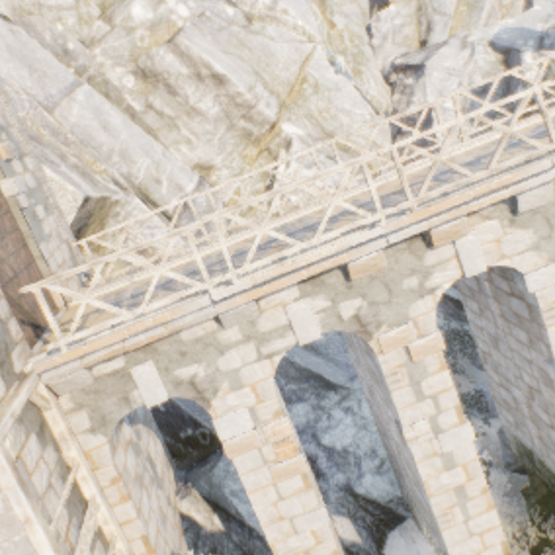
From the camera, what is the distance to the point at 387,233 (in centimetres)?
1032

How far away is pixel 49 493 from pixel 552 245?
9072mm

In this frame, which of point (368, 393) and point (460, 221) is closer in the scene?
point (460, 221)

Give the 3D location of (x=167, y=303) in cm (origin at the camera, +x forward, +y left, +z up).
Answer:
(1062, 189, -42)

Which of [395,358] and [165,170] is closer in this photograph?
[395,358]

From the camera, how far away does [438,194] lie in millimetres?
10173

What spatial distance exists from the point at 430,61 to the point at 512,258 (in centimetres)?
1985

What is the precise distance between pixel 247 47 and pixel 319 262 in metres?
19.2

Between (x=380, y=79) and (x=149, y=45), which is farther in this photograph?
(x=380, y=79)

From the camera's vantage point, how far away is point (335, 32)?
30.6 m

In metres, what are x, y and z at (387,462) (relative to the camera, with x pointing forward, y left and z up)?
(16.80, -2.89, -4.81)

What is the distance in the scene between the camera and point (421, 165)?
13.8 m

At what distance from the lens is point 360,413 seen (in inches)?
693

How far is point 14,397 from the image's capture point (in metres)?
9.00

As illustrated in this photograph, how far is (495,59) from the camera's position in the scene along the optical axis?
27616 millimetres

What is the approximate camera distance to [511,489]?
15.6m

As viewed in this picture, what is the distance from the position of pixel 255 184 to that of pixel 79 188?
8884mm

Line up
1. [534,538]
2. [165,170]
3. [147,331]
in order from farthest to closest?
[165,170] → [534,538] → [147,331]

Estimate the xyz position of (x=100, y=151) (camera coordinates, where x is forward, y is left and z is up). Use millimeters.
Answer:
(20338, 5855, 4212)

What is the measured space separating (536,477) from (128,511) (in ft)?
31.2

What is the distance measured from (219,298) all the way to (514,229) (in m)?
5.17

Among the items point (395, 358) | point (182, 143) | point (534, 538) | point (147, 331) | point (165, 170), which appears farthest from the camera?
point (182, 143)

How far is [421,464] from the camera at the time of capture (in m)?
11.6
